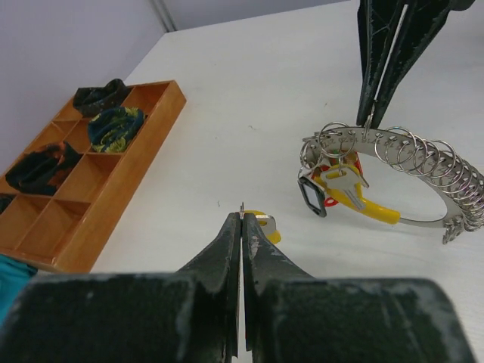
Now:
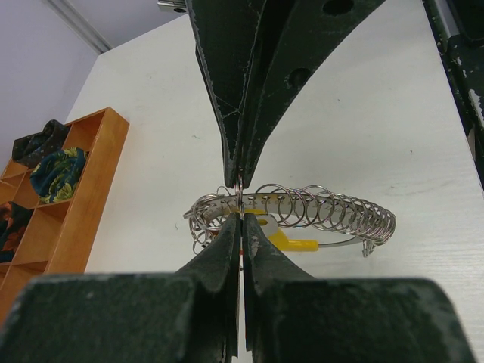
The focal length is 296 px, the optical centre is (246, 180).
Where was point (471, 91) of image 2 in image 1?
out of view
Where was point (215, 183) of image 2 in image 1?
[264, 173]
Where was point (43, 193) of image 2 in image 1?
[96, 142]
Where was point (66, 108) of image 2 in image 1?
[124, 73]
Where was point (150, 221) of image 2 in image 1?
[192, 192]
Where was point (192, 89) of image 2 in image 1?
[255, 84]
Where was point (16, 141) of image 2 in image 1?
[79, 89]
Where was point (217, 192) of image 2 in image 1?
[265, 181]
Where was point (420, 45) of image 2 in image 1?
out of view
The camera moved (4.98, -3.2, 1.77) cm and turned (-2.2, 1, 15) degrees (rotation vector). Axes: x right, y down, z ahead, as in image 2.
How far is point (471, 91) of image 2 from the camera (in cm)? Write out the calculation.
In image 1: out of view, so can't triangulate
Estimated depth ≈ 27.3 cm
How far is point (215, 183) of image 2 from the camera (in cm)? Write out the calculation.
In image 1: (264, 173)
Lens distortion: small
With the camera's turn undone = (264, 173) rotated by (2.2, -1, -15) degrees = (255, 158)
Shift in x = 255 - 215 = 40 px
Pixels from centre = 255 - 246 = 9 px
Depth = (focal length * move right - pixels from centre * move ahead) / shift = (296 * 4.98 - 9 * 1.77) / 40 = (1474.08 - 15.93) / 40 = 1458.15 / 40 = 36.5 cm
